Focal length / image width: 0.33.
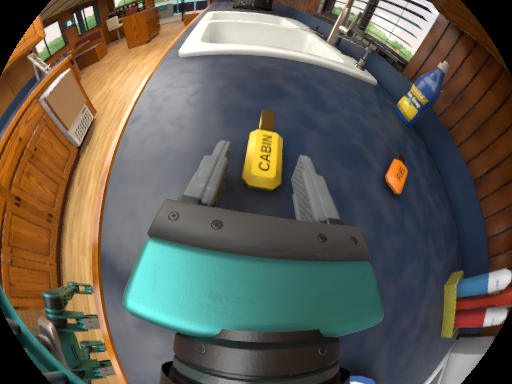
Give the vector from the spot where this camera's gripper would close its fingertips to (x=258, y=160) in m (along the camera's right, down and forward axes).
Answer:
(-0.004, -0.001, 0.003)

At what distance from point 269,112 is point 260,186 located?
0.12 meters

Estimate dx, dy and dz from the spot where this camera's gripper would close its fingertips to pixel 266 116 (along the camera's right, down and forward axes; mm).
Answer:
(7, -69, 51)

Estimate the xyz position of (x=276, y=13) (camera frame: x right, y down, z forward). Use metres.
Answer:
(0.172, -1.500, 0.841)

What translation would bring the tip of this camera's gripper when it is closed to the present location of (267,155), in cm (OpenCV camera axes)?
(0.4, -0.6, 0.6)

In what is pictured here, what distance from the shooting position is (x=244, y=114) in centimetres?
20.2

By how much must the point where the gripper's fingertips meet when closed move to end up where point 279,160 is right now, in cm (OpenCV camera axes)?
(1.7, -0.3, 1.1)

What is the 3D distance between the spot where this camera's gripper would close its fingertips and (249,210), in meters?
0.05

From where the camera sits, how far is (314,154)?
0.628 ft

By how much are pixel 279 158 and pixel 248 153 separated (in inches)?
1.21

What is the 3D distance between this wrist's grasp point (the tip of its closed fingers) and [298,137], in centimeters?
7.8

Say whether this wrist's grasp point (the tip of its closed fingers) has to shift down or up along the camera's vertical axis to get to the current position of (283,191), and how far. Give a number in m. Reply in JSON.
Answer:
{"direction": "down", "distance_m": 0.028}

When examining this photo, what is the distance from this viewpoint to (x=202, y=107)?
199mm

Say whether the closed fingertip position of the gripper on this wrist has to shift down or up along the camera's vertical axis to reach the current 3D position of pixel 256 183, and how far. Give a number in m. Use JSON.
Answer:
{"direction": "down", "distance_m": 0.020}

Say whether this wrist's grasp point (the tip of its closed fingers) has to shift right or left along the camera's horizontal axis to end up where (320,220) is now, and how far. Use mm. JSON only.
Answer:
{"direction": "right", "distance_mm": 29}

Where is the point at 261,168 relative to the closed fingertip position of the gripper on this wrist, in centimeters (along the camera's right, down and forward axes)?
(-0.1, 0.7, 0.0)

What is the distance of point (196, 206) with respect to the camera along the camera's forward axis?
0.07m

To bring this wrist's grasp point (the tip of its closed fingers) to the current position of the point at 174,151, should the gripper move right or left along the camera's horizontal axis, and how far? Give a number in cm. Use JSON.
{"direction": "left", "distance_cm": 9.5}

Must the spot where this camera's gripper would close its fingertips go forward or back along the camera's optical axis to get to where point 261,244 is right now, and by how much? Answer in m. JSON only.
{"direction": "back", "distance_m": 0.092}

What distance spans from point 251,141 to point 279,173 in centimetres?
4.4
